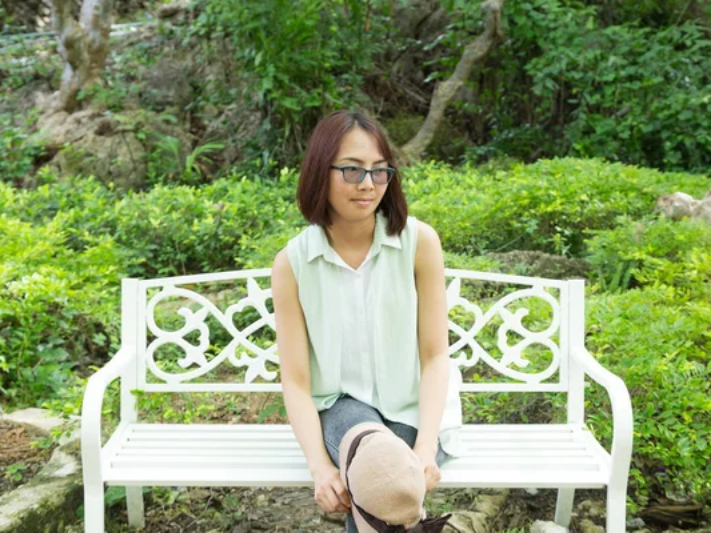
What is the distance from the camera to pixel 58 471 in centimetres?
296

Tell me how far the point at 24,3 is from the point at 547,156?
7.73m

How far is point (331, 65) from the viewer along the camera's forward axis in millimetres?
7890

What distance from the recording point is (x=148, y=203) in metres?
5.85

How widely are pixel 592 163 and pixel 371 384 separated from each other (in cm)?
404

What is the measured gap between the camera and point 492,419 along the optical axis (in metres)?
3.20

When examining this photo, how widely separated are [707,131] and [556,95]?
1.78 meters

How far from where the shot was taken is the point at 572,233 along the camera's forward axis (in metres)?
5.16

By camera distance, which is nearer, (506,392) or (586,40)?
(506,392)

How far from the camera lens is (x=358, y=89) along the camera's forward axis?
841cm

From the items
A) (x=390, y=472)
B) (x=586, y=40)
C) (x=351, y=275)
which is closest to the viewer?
(x=390, y=472)

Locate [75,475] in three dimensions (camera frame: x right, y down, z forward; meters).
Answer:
(-0.99, 0.74, 2.94)

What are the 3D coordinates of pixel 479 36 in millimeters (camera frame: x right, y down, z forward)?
(1267, -2350, 8407)

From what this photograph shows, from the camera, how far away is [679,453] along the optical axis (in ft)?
8.58

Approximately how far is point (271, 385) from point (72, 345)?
174 centimetres

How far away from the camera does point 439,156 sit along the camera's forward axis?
8.86m

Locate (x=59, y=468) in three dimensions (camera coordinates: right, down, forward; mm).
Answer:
(-1066, 728, 2982)

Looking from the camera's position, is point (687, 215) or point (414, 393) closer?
point (414, 393)

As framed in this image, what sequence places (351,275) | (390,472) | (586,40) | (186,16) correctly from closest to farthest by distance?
(390,472) → (351,275) → (586,40) → (186,16)

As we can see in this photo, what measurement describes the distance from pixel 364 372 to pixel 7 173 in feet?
21.2

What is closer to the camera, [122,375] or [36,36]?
[122,375]

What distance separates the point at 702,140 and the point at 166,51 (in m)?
5.84

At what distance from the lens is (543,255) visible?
4.65 metres
